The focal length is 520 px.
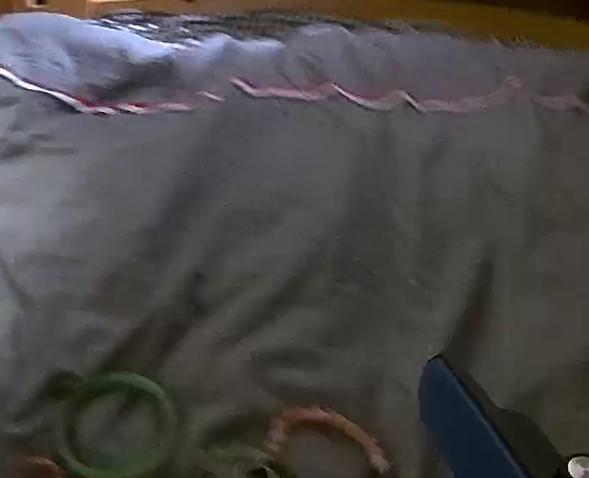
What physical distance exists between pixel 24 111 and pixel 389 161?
1.278 ft

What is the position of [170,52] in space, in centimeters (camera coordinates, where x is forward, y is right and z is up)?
(61.8, -15.1, 23.5)

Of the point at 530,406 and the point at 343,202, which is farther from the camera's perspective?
the point at 343,202

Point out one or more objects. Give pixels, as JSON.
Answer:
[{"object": "green bangle", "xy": [119, 428]}, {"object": "pink beaded bracelet", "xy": [331, 441]}]

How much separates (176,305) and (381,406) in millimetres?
152

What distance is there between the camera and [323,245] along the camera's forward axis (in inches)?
15.33

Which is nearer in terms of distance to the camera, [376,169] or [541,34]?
[376,169]

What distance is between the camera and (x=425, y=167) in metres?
0.46

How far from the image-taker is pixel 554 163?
1.354 feet

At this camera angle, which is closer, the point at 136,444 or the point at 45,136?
the point at 136,444

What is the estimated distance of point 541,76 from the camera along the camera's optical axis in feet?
1.86

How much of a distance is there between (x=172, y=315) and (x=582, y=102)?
52.2cm

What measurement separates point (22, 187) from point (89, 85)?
0.18m

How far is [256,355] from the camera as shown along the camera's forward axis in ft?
1.05

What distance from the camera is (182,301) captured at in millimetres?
352

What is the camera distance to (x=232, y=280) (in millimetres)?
369

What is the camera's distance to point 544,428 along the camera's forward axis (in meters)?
0.25

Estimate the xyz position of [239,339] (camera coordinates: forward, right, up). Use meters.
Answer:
(0.329, -0.034, -0.064)
